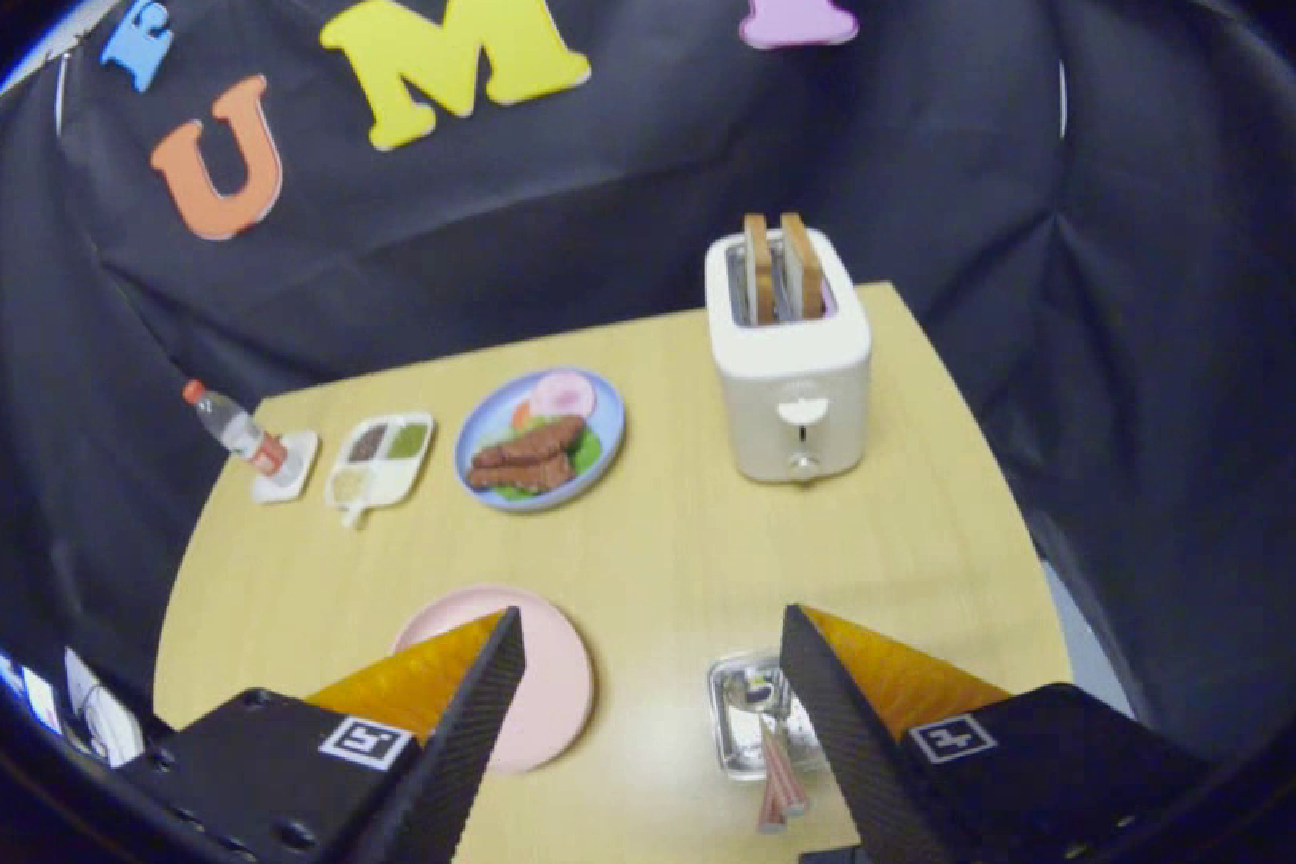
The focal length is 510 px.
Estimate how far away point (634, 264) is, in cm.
73.9
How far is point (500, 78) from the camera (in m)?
0.53
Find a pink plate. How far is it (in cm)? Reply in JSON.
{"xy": [556, 694], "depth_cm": 34.0}
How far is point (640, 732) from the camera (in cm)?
31.1
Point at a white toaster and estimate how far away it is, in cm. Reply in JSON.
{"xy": [788, 360], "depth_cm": 36.6}
